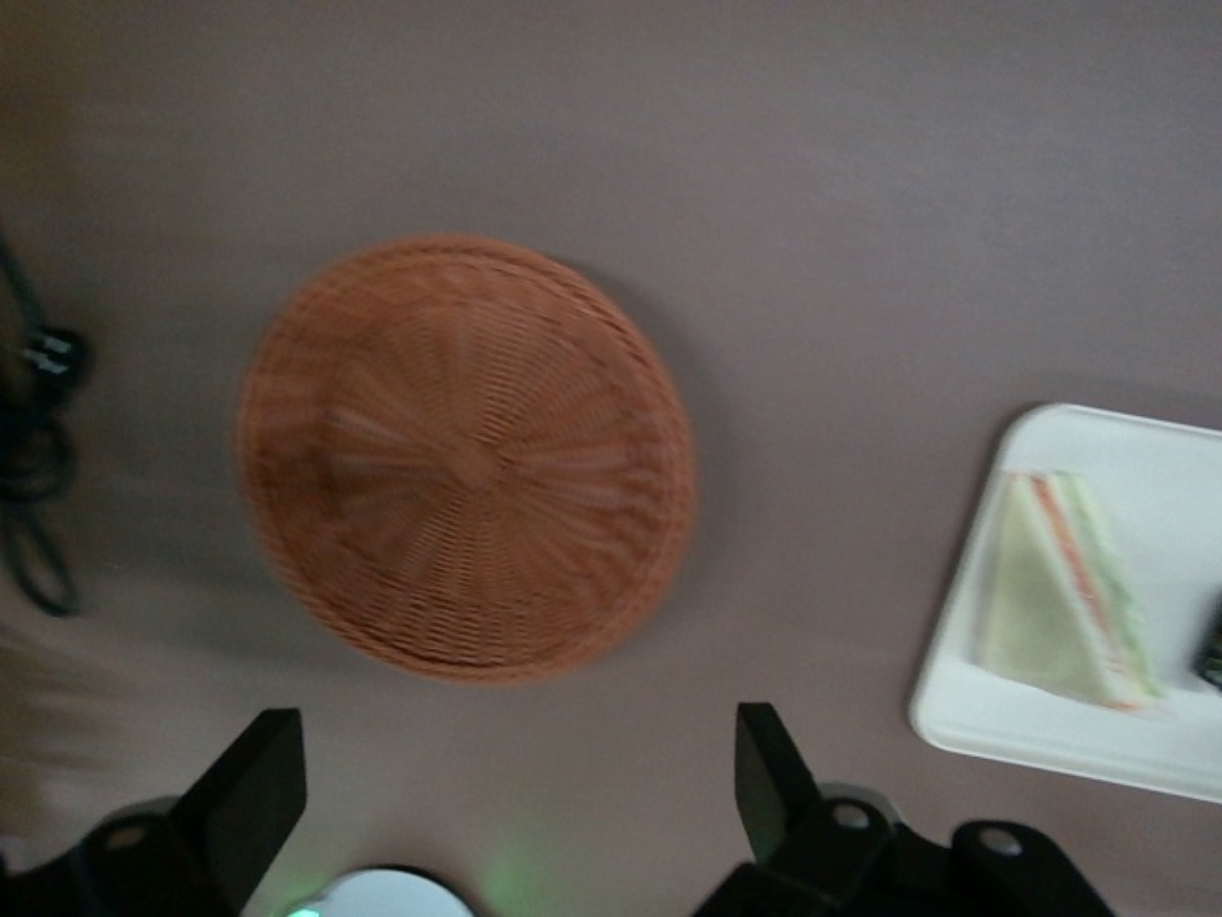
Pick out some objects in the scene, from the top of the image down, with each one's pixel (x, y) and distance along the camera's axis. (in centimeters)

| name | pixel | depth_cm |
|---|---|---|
| small black object | [58, 362] | 50.5 |
| brown wicker basket | [459, 455] | 50.4 |
| black cable | [37, 457] | 54.2 |
| white tray | [1159, 484] | 48.0 |
| sandwich | [1062, 618] | 51.2 |

